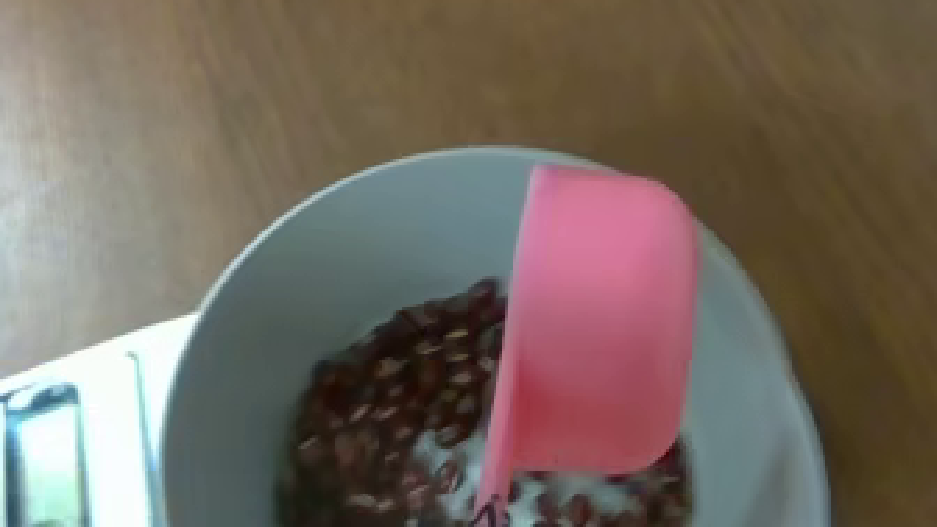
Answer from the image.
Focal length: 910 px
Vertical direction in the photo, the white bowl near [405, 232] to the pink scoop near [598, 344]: down.
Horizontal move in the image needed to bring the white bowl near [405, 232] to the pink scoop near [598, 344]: right.
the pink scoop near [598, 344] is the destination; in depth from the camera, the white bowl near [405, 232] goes closer
